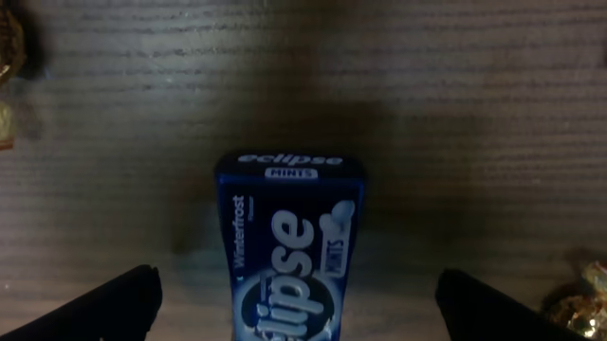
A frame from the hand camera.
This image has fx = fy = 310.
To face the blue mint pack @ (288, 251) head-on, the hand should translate 0.3 cm to the left and 1.9 cm up.
